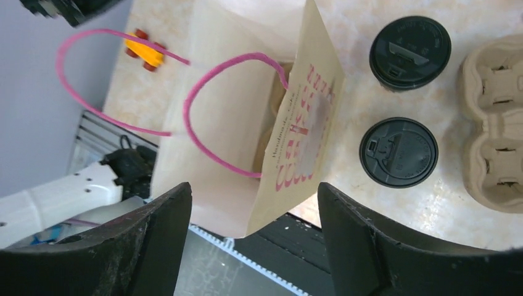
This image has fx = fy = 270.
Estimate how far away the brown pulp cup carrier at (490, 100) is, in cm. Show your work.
True size ≈ 20.5 cm
Edge pixels: (490, 41), (490, 208)
Size in the image = 208 − 41 = 167 px
Distance = focal length × true size / size in the image = 270 × 20.5 / 167 = 33.1 cm
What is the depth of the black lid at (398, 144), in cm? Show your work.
True size ≈ 8.6 cm
Edge pixels: (398, 117), (398, 187)
Size in the image = 187 − 117 = 70 px
Distance = focal length × true size / size in the image = 270 × 8.6 / 70 = 33.2 cm
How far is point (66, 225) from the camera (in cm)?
71.9
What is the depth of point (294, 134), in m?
0.27
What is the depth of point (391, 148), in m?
0.33
